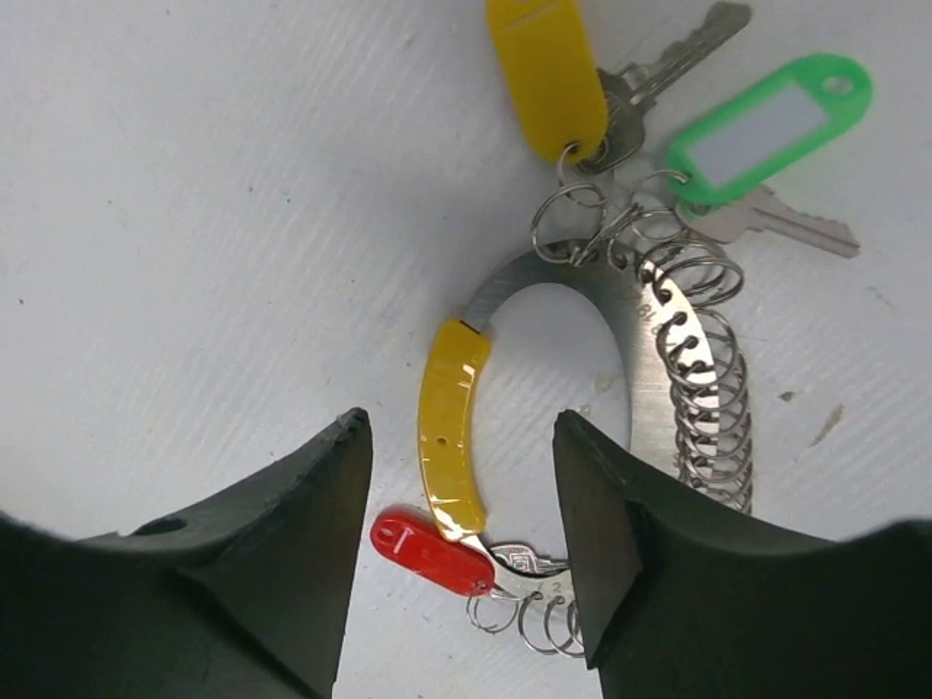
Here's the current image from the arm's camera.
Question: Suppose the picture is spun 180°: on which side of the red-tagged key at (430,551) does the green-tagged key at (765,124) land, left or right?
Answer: left

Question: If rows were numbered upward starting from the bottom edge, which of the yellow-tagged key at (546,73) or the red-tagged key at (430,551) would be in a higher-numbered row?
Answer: the yellow-tagged key

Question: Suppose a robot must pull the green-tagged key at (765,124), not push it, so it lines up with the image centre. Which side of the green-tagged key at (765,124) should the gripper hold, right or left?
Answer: left

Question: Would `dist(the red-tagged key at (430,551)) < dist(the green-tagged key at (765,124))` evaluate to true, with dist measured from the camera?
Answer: no

